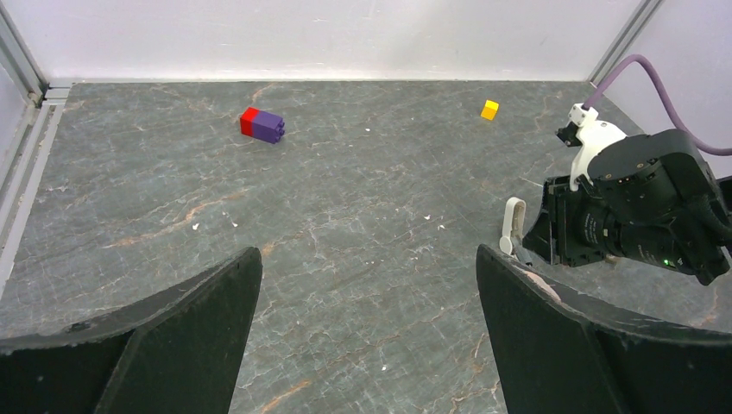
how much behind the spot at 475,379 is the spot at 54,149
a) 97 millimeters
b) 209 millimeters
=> a
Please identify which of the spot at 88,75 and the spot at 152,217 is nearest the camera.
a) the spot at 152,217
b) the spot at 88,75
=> a
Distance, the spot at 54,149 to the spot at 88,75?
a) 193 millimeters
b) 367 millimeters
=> a
